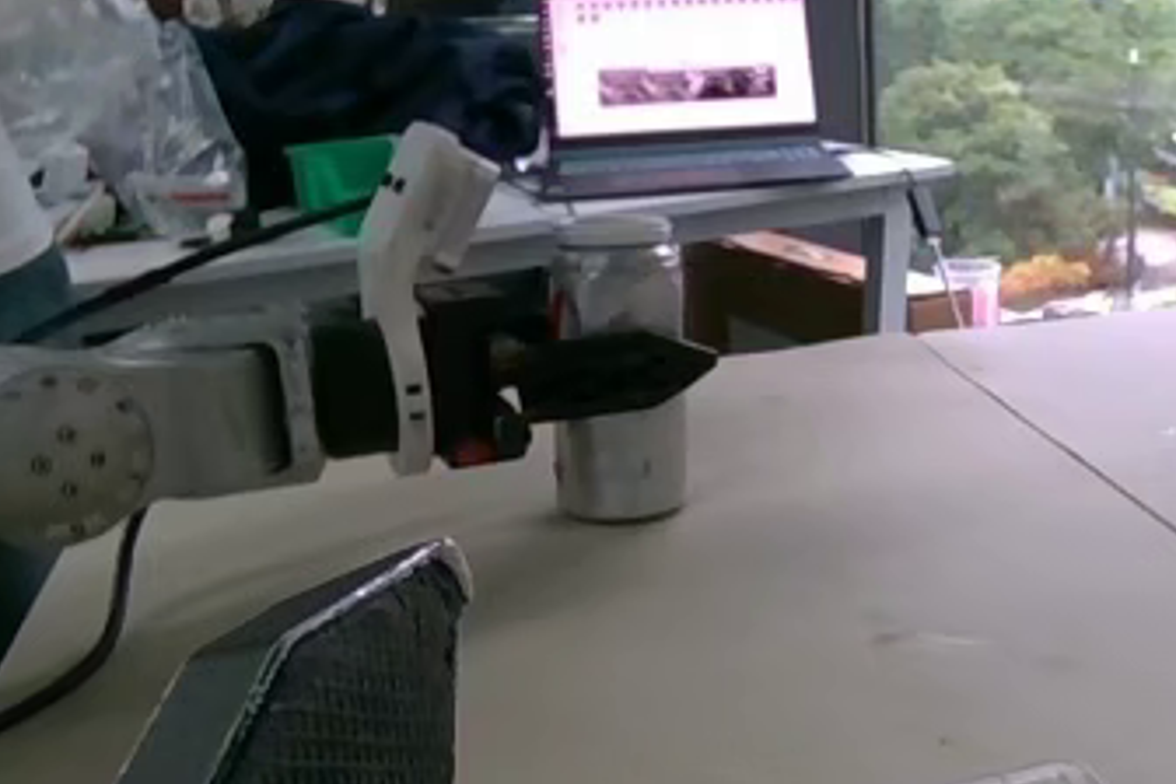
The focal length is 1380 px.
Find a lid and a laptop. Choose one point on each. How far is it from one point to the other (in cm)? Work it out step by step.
Lid: pixel (614, 225), depth ≈ 50.0 cm
Laptop: pixel (677, 82), depth ≈ 164.8 cm
Offset in the image plane ≈ 36.7 cm
Depth offset = 164.8 - 50.0 = 114.8 cm
Straight-line distance = sqrt(offset in the image plane^2 + depth offset^2) = sqrt(36.7^2 + 114.8^2) = 120.5 cm
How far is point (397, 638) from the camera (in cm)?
9.2
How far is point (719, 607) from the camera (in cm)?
46.1
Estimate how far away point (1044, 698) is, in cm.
40.3
